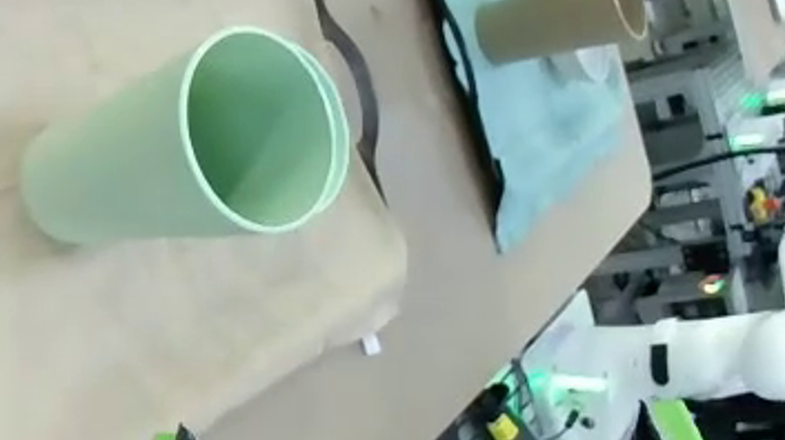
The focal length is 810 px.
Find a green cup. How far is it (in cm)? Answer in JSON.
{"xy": [216, 143], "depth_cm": 38.4}
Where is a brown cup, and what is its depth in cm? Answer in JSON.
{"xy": [585, 7], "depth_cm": 72.7}
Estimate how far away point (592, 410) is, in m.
1.064
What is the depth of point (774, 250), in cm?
229.2
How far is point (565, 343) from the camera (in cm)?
112.6
